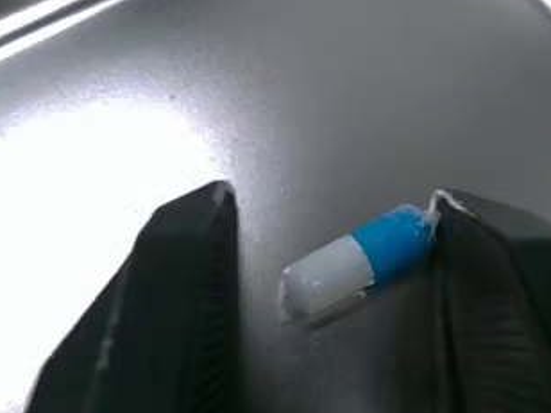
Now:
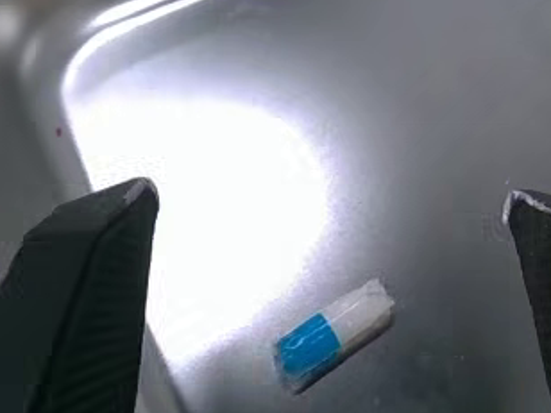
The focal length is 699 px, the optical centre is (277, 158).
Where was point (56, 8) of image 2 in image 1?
out of view
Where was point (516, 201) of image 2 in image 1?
on the gripper
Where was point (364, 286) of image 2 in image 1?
out of view
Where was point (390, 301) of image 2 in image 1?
out of view
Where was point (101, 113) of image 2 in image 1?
out of view
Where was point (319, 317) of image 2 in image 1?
out of view
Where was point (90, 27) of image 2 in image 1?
out of view
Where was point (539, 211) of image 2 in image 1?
on the gripper
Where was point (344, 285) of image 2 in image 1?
out of view
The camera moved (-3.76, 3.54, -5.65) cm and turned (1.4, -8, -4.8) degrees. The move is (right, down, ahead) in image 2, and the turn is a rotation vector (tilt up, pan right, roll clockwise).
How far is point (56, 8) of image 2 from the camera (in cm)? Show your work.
Match in image 1: out of view, so can't triangulate
Depth by eye ≈ 16.3 cm
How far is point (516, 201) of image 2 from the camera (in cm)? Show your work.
Match in image 1: it moves with the camera, so can't triangulate
Depth by eye ≈ 10.8 cm
